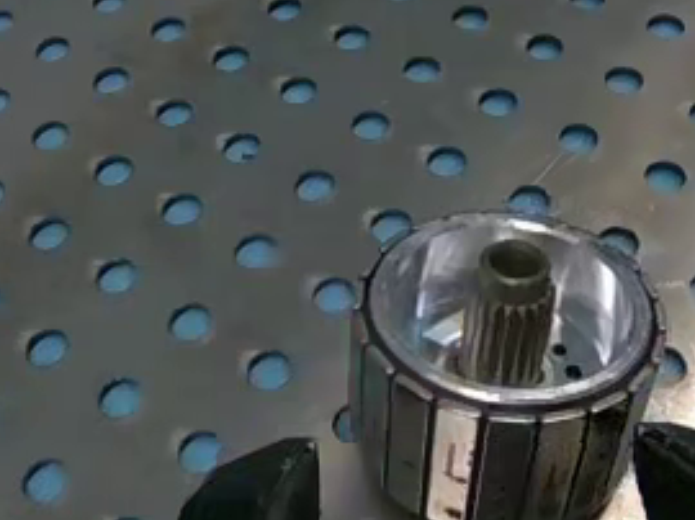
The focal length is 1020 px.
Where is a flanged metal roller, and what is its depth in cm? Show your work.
Position in the image: (510, 333)
Opposite edges: (353, 330), (639, 415)
Span in the image = sqrt((639 - 353)**2 + (415 - 330)**2) = 298 px
Actual span ~ 3.4 cm
Depth = focal length * actual span / span in the image = 1020 * 3.4 / 298 = 11.6 cm
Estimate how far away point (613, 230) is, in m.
0.158
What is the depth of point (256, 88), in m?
0.180
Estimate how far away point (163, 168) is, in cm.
17.1
